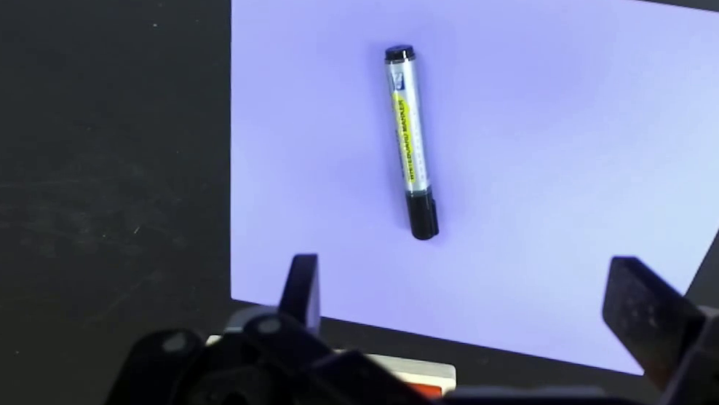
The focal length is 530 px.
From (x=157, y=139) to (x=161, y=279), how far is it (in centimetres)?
12.4

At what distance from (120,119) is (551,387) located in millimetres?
387

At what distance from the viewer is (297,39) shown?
1.087ft

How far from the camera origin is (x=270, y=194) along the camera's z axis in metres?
0.39

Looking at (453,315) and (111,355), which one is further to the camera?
(111,355)

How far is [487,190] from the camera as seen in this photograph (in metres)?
0.36

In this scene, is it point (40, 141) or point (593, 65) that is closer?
point (593, 65)

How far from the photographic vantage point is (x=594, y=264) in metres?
0.37

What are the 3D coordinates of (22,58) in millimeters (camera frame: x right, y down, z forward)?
(-228, -97, 366)

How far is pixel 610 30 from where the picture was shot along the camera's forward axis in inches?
11.97

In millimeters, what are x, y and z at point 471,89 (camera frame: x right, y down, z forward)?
(69, -70, 329)

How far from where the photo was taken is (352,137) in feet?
1.17

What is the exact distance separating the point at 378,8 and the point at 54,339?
0.41 meters

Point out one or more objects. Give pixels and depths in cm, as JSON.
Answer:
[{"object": "marker", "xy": [411, 140], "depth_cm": 33.2}, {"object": "placemat", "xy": [552, 131], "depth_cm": 33.4}]

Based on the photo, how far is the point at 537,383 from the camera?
0.43 metres

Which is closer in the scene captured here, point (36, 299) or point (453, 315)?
point (453, 315)

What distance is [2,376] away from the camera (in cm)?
52.5

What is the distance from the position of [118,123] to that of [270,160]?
11.0 cm
